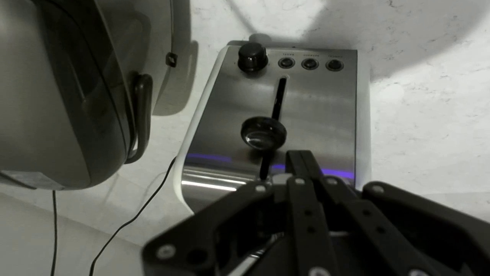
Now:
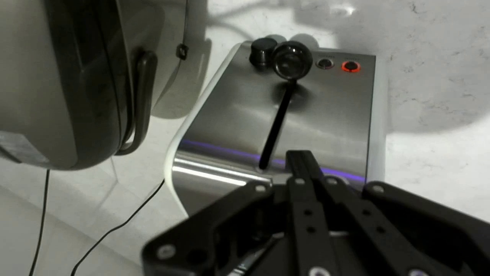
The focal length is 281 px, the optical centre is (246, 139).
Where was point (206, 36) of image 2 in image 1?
[192, 39]
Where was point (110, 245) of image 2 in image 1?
[122, 236]
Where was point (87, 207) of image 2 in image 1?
[93, 203]
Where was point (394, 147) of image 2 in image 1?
[379, 125]
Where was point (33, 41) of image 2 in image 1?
[43, 96]
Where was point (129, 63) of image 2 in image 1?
[127, 90]
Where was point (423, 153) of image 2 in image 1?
[408, 129]
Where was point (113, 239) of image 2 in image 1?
[126, 230]
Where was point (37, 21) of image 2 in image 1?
[45, 80]
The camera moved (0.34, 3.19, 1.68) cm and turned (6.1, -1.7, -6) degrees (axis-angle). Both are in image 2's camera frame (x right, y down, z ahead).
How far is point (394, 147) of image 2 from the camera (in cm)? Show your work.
Match in image 1: (379, 125)
Lens distortion: small
Without the rotation = (379, 125) rotated by (-6.1, 1.7, 6) degrees = (389, 170)
Parallax in y = 170 − 147 = 23 px
Pixels from centre = 170 − 139 = 31 px
Depth = (focal length × move down − pixels from centre × move ahead) / parallax = (281 × 3.19 − 31 × 1.68) / 23 = (896.39 − 52.08) / 23 = 844.31 / 23 = 36.7 cm
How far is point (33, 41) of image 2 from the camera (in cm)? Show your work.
Match in image 1: (43, 96)
Lens distortion: small
Without the rotation = (43, 96) rotated by (-6.1, 1.7, 6) degrees = (62, 107)
Parallax in y = 107 − 41 = 66 px
Pixels from centre = 107 − 139 = -32 px
Depth = (focal length × move down − pixels from centre × move ahead) / parallax = (281 × 3.19 − (-32) × 1.68) / 66 = (896.39 − (-53.76)) / 66 = 950.15 / 66 = 14.4 cm
